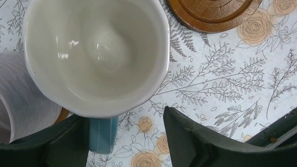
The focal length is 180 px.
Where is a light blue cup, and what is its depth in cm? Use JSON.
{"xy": [96, 49], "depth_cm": 11.4}
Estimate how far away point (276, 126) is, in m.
0.225
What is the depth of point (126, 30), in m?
0.109
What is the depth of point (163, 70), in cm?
9.8
